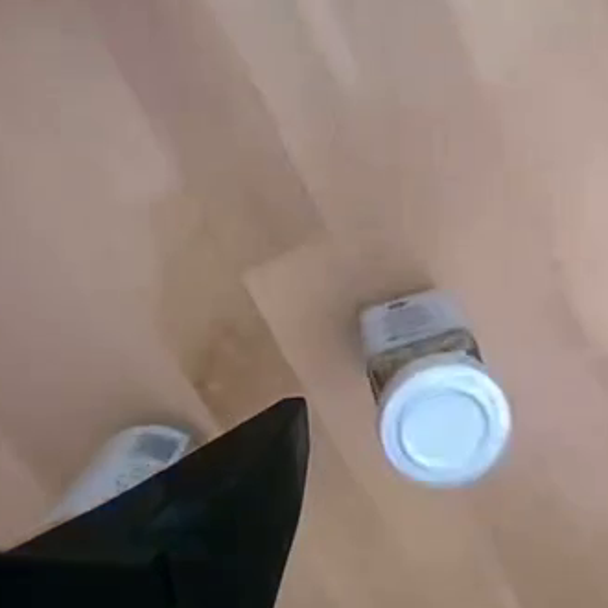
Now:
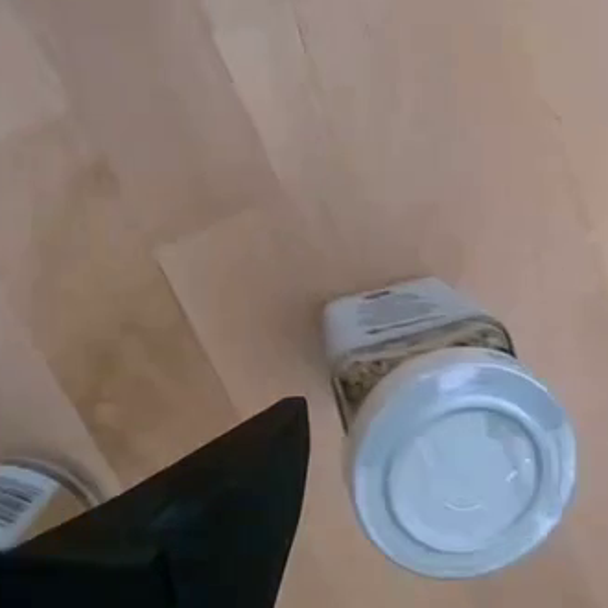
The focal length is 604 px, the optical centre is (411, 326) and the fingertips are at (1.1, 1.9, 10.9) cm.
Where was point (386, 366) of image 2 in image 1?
[398, 364]
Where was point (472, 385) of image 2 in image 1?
[447, 379]
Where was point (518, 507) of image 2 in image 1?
[477, 444]
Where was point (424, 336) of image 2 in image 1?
[422, 343]
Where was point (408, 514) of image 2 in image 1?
[414, 451]
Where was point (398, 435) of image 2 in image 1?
[405, 407]
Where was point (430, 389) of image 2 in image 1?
[422, 381]
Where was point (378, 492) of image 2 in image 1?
[395, 440]
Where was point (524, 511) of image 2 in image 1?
[480, 446]
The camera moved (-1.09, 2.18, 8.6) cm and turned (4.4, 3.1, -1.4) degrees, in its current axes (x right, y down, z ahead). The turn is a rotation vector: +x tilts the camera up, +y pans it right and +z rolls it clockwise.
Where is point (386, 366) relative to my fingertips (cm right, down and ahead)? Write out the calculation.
Match in image 1: (398, 364)
Lens distortion: small
Without the rotation = (398, 364) rotated by (-4.4, -3.1, 1.4) degrees = (363, 410)
Disparity in y = 410 - 366 = 44 px
Pixels from centre = 410 - 326 = 84 px
Depth = (focal length * move down - pixels from centre * move ahead) / disparity = (604 * 2.18 - 84 * 8.6) / 44 = (1316.72 - 722.4) / 44 = 594.32 / 44 = 13.5 cm
Right of the camera = (x - centre x) * depth / focal length = (386 - 411) * 13.5 / 604 = -0.6 cm
Down from the camera = (y - centre y) * depth / focal length = (366 - 326) * 13.5 / 604 = 0.9 cm
From the fingertips = (right, down, depth) - fingertips = (-0.6, 0.9, 13.5) - (1.1, 1.9, 10.9) = (-1.7, -1.0, 2.6) cm
Would the fingertips close on that exact spot? no
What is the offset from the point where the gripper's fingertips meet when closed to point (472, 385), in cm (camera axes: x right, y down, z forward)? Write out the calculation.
Match in image 1: (447, 379)
Lens distortion: small
Without the rotation = (447, 379) rotated by (-4.4, -3.1, 1.4) degrees = (413, 427)
Disparity in x = 413 - 472 = -59 px
Pixels from centre = 413 - 411 = 2 px
Depth = (focal length * move right - pixels from centre * move ahead) / disparity = (604 * (-1.09) - 2 * 8.6) / (-59) = (-658.36 - 17.2) / (-59) = -675.56 / (-59) = 11.5 cm
Right of the camera = (x - centre x) * depth / focal length = (472 - 411) * 11.5 / 604 = 1.2 cm
Down from the camera = (y - centre y) * depth / focal length = (385 - 326) * 11.5 / 604 = 1.1 cm
From the fingertips = (right, down, depth) - fingertips = (1.2, 1.1, 11.5) - (1.1, 1.9, 10.9) = (0.1, -0.8, 0.6) cm
Would the fingertips close on that exact spot? maybe
